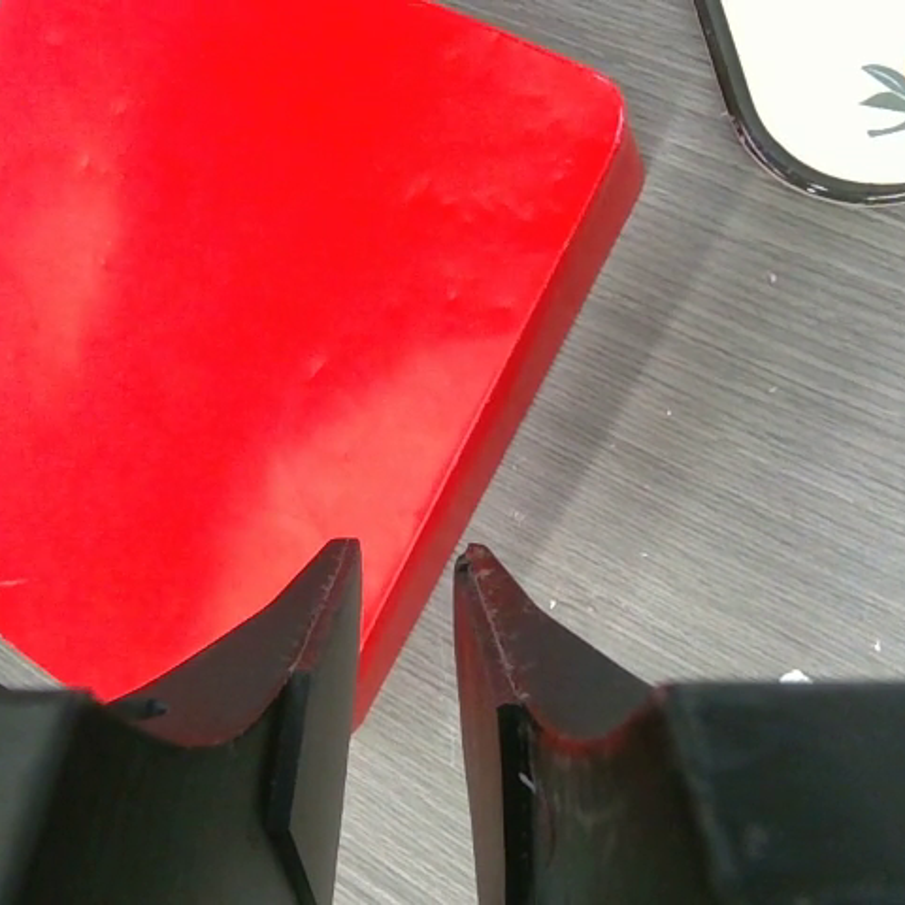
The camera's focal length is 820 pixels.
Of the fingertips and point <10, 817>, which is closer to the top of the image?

The fingertips.

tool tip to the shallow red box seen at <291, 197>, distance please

13.0 cm.

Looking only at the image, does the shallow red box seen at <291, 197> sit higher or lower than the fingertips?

Higher.

